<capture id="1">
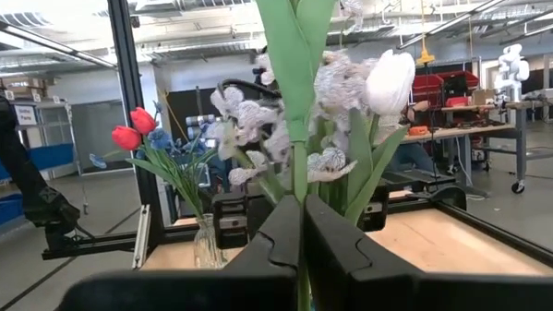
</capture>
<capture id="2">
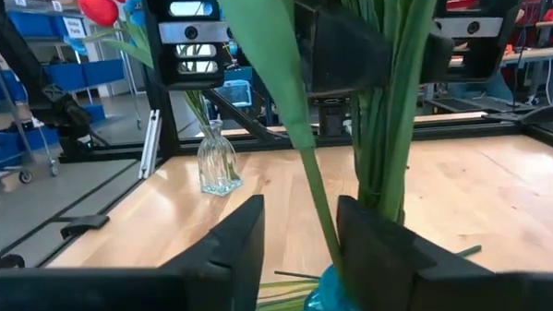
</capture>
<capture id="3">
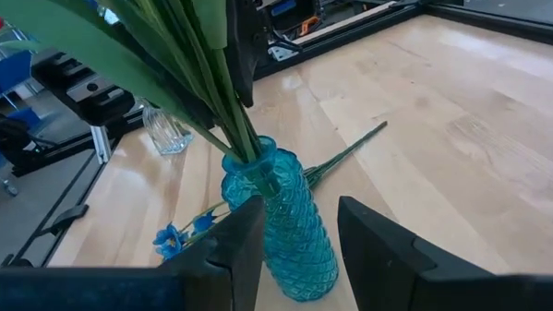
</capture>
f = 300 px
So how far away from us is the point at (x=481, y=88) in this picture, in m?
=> 0.36 m.
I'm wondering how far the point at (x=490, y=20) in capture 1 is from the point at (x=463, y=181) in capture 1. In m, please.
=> 2.67 m.
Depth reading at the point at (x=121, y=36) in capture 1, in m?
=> 0.68 m.
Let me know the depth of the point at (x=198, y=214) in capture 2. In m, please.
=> 0.42 m.
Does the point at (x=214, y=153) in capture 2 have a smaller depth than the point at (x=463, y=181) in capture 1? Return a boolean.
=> True
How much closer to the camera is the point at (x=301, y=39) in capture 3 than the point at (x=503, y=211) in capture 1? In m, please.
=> 1.95 m.
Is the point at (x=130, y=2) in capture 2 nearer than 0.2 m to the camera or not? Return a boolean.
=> False
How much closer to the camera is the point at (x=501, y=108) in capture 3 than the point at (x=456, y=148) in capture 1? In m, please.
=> 3.21 m.
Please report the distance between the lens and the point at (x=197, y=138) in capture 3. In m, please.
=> 0.53 m.
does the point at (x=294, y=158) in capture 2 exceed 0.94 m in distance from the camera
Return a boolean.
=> False
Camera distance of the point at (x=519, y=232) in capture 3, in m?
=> 0.22 m.
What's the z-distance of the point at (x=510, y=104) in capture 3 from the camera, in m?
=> 0.32 m.
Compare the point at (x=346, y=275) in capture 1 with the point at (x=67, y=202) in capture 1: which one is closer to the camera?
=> The point at (x=346, y=275) in capture 1.
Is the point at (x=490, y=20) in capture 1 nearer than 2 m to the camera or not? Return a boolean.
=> False
